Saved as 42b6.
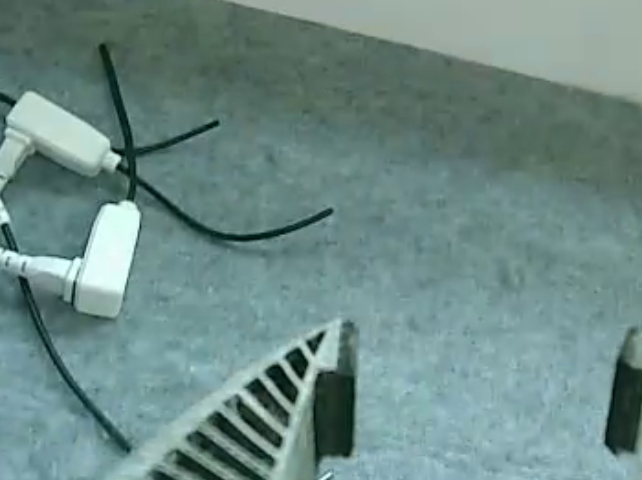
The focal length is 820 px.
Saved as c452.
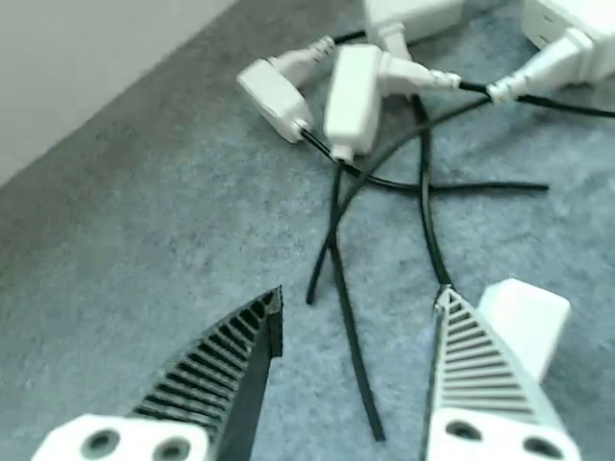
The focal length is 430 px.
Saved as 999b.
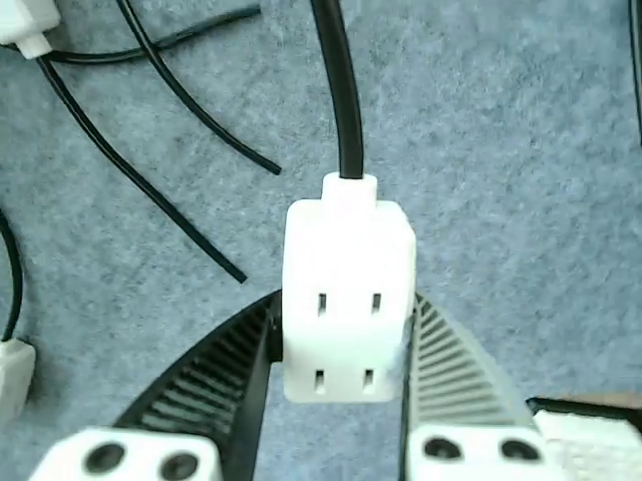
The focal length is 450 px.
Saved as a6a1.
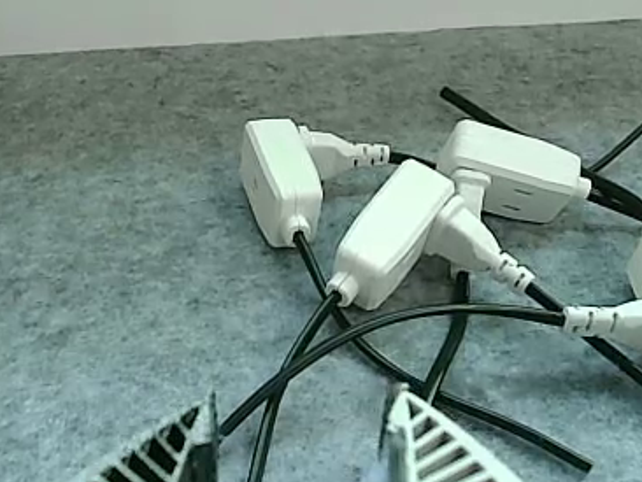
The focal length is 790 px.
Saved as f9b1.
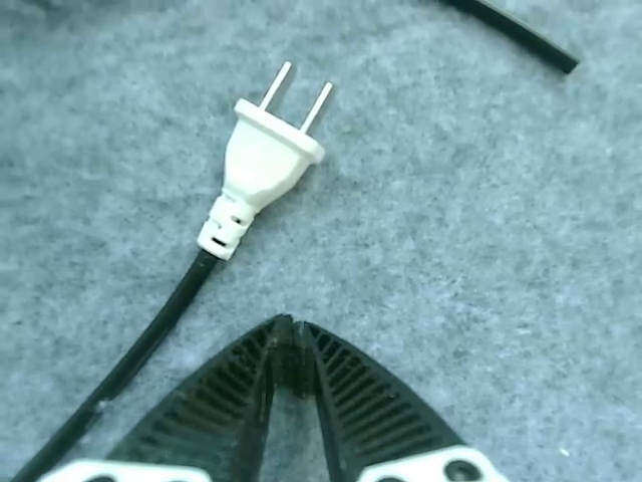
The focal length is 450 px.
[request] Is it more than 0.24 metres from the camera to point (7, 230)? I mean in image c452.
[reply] yes
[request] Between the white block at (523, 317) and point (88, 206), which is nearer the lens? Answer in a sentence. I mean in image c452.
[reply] The white block at (523, 317) is nearer.
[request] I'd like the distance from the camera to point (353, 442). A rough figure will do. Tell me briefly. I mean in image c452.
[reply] Approximately 0.18 metres.
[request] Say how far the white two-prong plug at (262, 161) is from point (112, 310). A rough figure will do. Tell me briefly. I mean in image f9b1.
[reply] roughly 0.06 metres
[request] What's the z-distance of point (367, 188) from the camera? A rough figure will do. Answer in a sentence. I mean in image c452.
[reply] I'd estimate 0.24 metres.
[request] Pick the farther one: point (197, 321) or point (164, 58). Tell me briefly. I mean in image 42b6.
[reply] Point (164, 58).
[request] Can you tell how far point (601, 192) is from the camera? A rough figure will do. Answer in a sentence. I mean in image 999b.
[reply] That's 0.20 metres.
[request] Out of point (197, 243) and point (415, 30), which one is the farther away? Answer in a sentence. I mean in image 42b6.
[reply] It's point (415, 30).
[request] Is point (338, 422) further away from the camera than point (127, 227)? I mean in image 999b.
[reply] yes
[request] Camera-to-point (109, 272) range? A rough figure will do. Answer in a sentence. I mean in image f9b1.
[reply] I'd say 0.12 metres.
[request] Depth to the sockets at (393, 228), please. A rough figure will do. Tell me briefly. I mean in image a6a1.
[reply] Roughly 0.28 metres from the viewpoint.
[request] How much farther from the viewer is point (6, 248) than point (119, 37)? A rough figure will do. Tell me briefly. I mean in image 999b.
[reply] About 0.04 metres.
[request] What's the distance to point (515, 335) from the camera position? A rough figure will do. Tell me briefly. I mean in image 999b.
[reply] Estimated at 0.23 metres.
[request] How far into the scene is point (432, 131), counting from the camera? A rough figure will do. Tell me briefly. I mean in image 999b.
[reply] About 0.20 metres from the camera.
